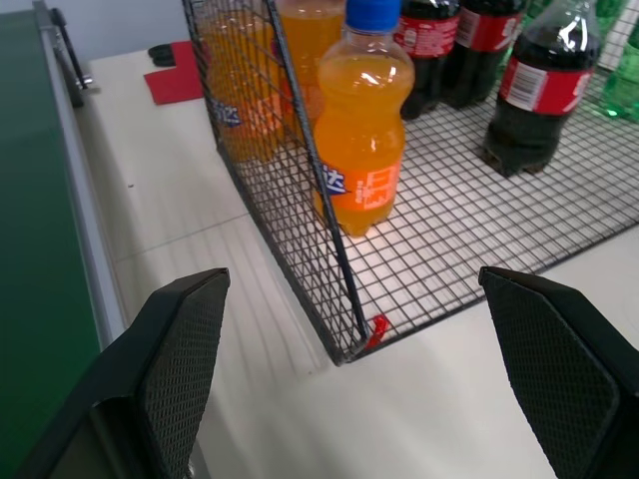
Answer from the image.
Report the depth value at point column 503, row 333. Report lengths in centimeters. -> 9.1
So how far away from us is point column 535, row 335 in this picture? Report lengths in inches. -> 3.0
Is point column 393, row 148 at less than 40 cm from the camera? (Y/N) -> Y
